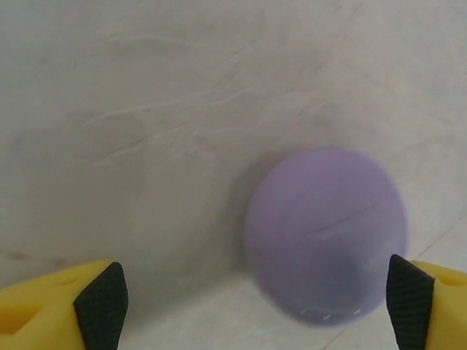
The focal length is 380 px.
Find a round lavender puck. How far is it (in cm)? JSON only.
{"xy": [326, 233], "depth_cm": 10.1}
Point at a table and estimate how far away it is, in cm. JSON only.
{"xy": [143, 48], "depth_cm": 10.1}
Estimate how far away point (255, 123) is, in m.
0.11
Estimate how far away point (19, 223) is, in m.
0.09
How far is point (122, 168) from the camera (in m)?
0.10
